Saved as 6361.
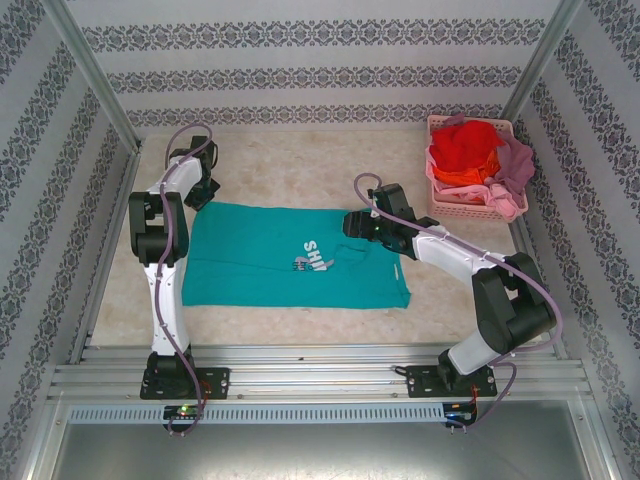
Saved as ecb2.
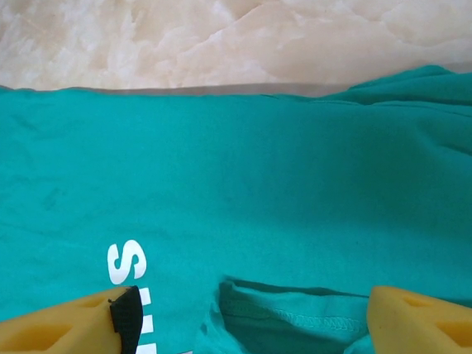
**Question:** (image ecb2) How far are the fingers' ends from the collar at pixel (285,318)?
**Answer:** Approximately 8.5 centimetres.

